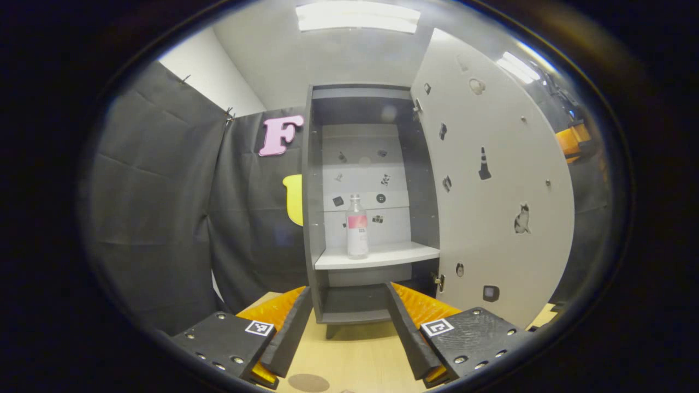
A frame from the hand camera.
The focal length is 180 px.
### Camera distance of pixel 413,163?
Roughly 25.7 inches from the viewpoint.

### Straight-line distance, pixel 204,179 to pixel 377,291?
Looks like 48.0 inches.

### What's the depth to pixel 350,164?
Its depth is about 30.6 inches.

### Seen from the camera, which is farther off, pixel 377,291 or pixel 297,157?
The more distant is pixel 297,157.

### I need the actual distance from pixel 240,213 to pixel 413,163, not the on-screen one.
Somewhere around 38.8 inches.

